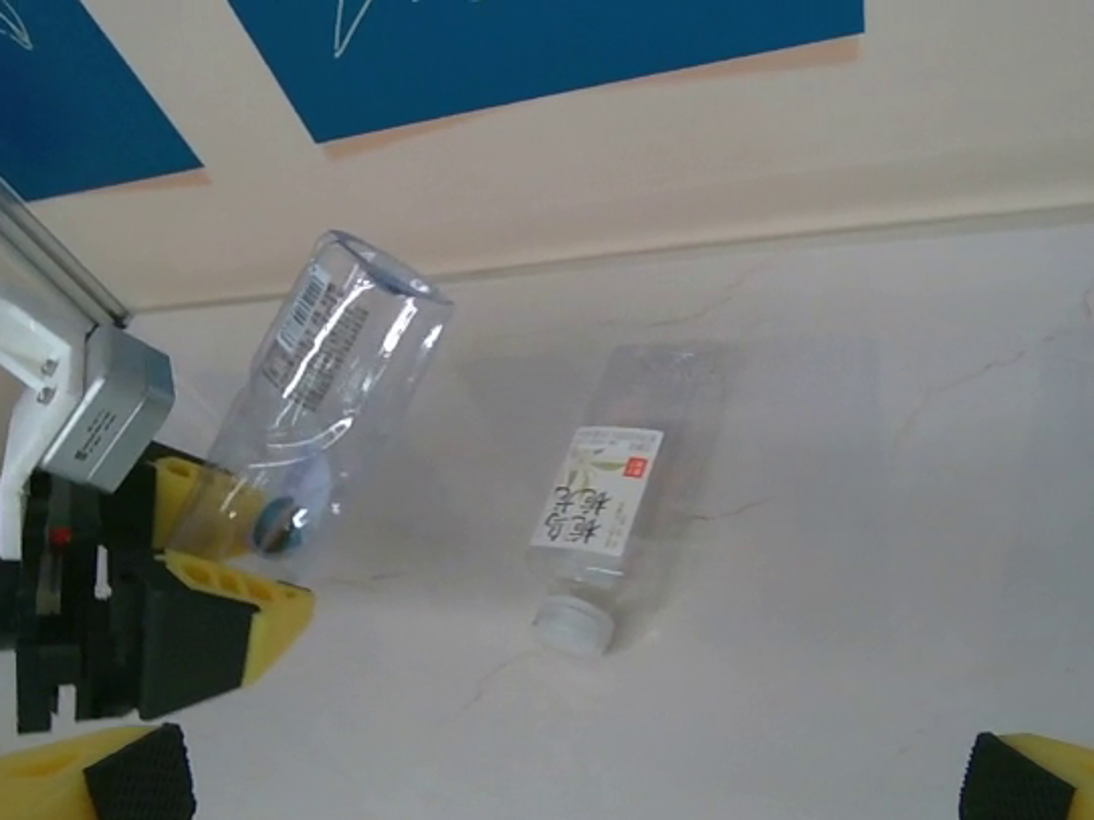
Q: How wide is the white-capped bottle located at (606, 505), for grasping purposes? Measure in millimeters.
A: Approximately 80 millimeters
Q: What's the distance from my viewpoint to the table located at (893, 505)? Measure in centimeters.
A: Approximately 42.2 centimeters
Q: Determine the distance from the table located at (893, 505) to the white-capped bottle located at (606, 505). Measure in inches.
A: Approximately 6.0 inches
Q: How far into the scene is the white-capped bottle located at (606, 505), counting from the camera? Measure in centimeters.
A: Approximately 42.3 centimeters
